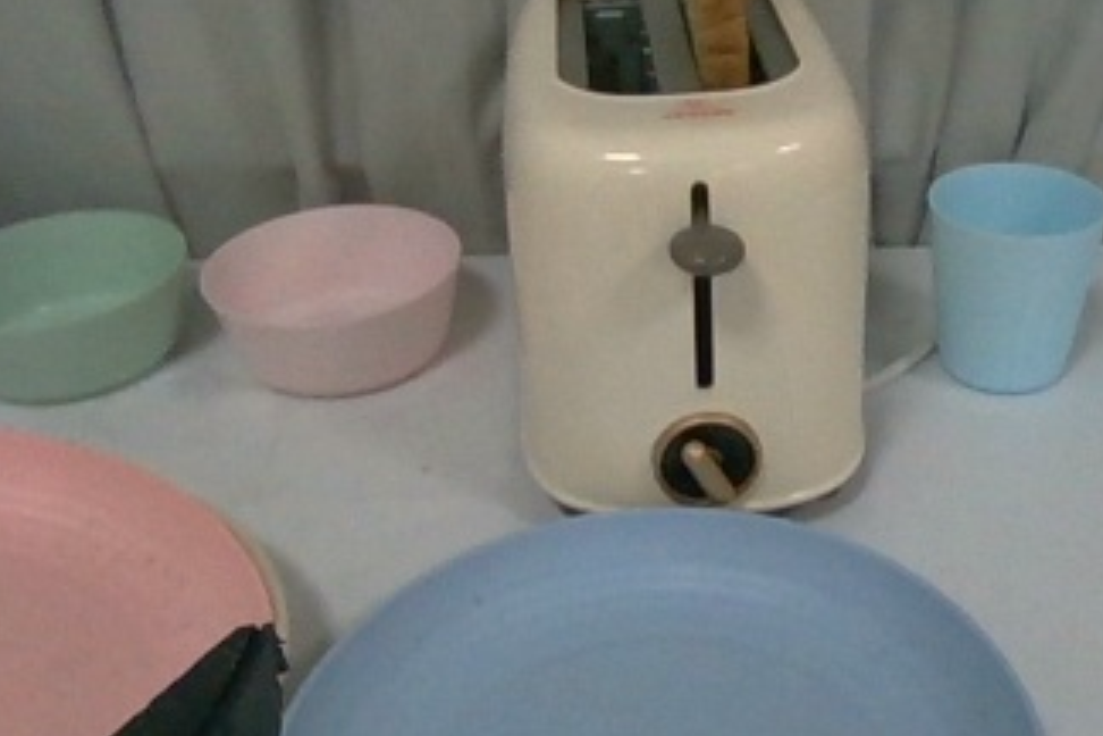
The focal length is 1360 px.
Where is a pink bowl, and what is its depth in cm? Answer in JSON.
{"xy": [369, 332], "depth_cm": 60.4}
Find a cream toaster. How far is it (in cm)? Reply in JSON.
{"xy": [685, 219], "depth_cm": 45.6}
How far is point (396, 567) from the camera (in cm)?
51.8
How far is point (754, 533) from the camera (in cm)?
48.9
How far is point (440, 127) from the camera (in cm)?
67.7
